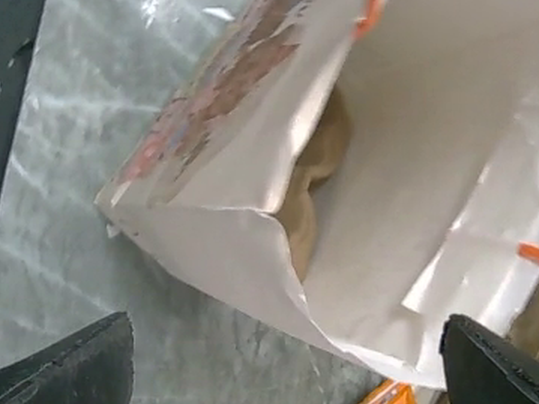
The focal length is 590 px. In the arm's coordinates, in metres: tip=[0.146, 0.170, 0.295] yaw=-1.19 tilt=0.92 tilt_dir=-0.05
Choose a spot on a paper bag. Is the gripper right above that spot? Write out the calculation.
Paper bag: at (479, 80)
Going straight down, the gripper lands at: (100, 256)
Gap right in the image ≈ 0.176 m
Gap up in the image ≈ 0.104 m
Image right, in the arm's axes = (cos(yaw), sin(yaw)) = (cos(-1.19), sin(-1.19)) = (0.372, -0.928)
Image up, in the arm's axes = (-sin(yaw), cos(yaw)) = (0.928, 0.372)
Move = gap right × image right + gap up × image up = 0.176 × (0.372, -0.928) + 0.104 × (0.928, 0.372) = (0.162, -0.125) m
Target = tip + move = (0.146, 0.170) + (0.162, -0.125) = (0.308, 0.045) m
Distance to move = √(0.162² + (-0.125)²) = 0.205 m
Lined up (within 0.02 m)? 0.205 ≥ 0.02, so no
